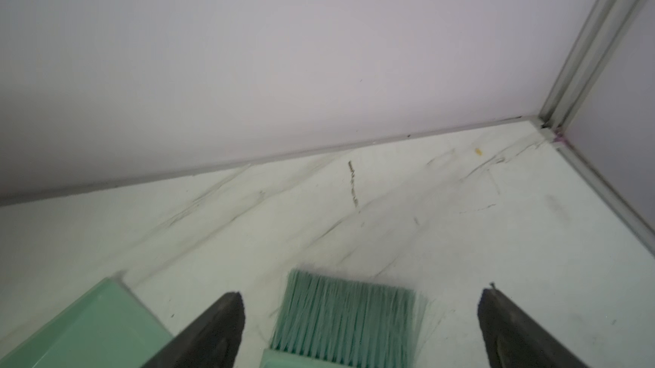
(1) In a mirror-image copy of this photo, is the green dustpan at column 86, row 334 to the left or right of the green brush at column 344, row 323?
Solution: right
(2) Measuring each object's horizontal distance from the right edge of the image, which is farther, the green dustpan at column 86, row 334 or the green brush at column 344, row 323?
Solution: the green dustpan
